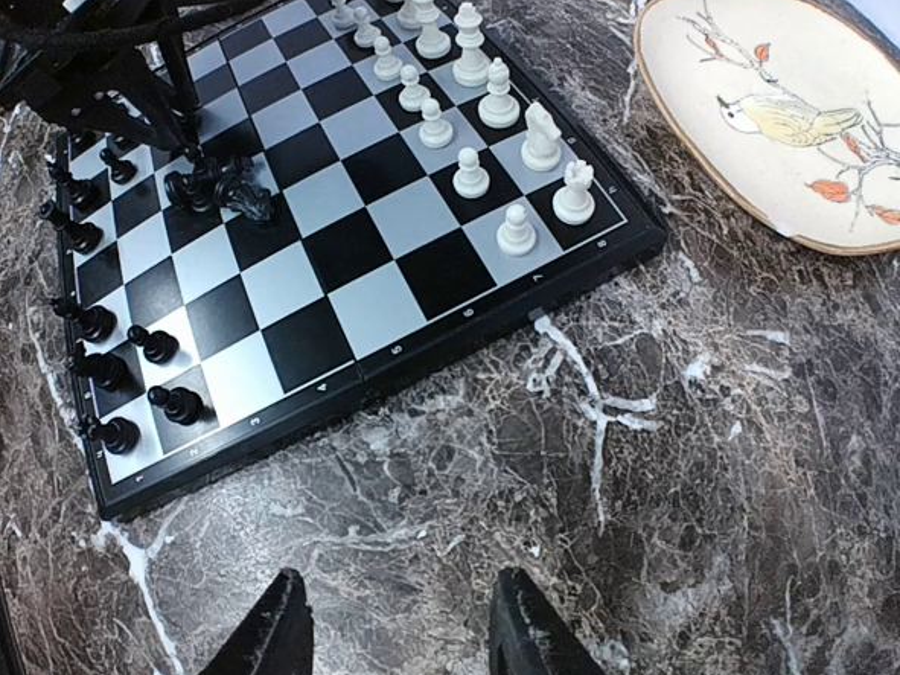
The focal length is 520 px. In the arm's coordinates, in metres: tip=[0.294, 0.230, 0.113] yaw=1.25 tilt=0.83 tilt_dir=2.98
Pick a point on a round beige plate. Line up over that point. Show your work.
Round beige plate: pixel (780, 95)
Going straight down, the gripper lands at: (446, 558)
Error right in the picture ≈ 0.200 m
Error up in the picture ≈ 0.215 m
Picture right, in the arm's axes = (cos(yaw), sin(yaw)) = (cos(1.25), sin(1.25)) = (0.315, 0.949)
Picture up, in the arm's axes = (-sin(yaw), cos(yaw)) = (-0.949, 0.315)
Move = error right · picture right + error up · picture up = 0.200 · (0.315, 0.949) + 0.215 · (-0.949, 0.315) = (-0.141, 0.258) m
New position = tip + move = (0.294, 0.230) + (-0.141, 0.258) = (0.153, 0.488) m
Distance to move = √((-0.141)² + 0.258²) = 0.294 m
Lined up before the move (within 0.02 m)? 0.294 ≥ 0.02, so no
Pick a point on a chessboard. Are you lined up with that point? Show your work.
Chessboard: pixel (306, 316)
Going straight down, the gripper lands at: (446, 558)
Error right in the picture ≈ -0.055 m
Error up in the picture ≈ 0.098 m
Picture right, in the arm's axes = (cos(yaw), sin(yaw)) = (cos(1.25), sin(1.25)) = (0.315, 0.949)
Picture up, in the arm's axes = (-sin(yaw), cos(yaw)) = (-0.949, 0.315)
Move = error right · picture right + error up · picture up = -0.055 · (0.315, 0.949) + 0.098 · (-0.949, 0.315) = (-0.110, -0.021) m
New position = tip + move = (0.294, 0.230) + (-0.110, -0.021) = (0.184, 0.209) m
Distance to move = √((-0.110)² + (-0.021)²) = 0.112 m
Lined up (within 0.02 m)? 0.112 ≥ 0.02, so no
